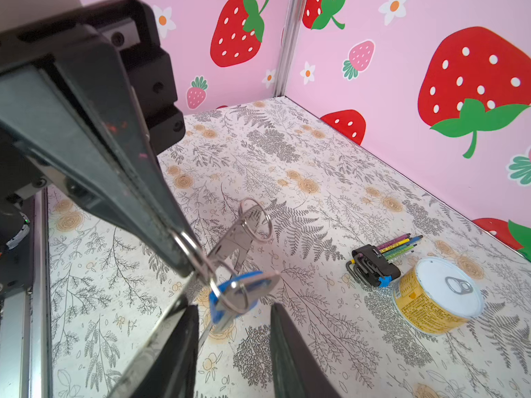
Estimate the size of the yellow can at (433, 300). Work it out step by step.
True size ≈ 9.5 cm
Opposite edges: (409, 321), (466, 273)
Size in the image = √((466 - 409)² + (321 - 273)²) = 75 px
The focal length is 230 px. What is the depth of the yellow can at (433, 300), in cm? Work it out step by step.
Depth = focal length × true size / size in the image = 230 × 9.5 / 75 = 29.1 cm
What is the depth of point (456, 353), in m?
0.29
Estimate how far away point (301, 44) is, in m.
0.74
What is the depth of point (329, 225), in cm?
42.6
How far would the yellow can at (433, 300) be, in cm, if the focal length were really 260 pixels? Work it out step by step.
Depth = focal length × true size / size in the image = 260 × 9.5 / 75 = 32.9 cm
